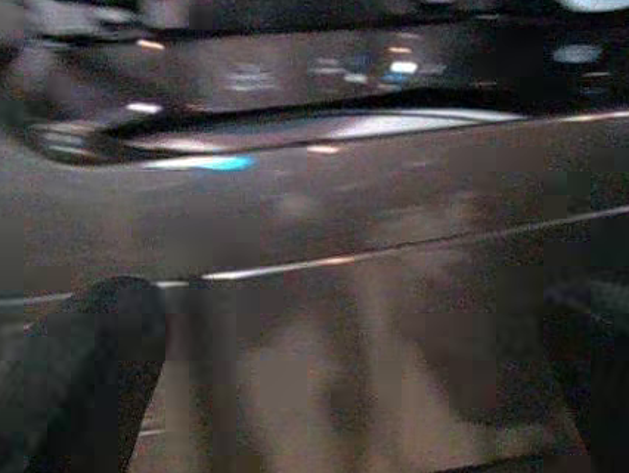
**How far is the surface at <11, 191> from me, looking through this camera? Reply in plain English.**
9.0 inches from the camera.

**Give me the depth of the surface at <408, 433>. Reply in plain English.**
The camera is 12.6 inches from the surface at <408, 433>.

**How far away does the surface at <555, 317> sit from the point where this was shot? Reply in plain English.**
3.9 inches.

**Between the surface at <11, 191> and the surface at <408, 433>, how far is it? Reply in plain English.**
Roughly 8.9 inches.

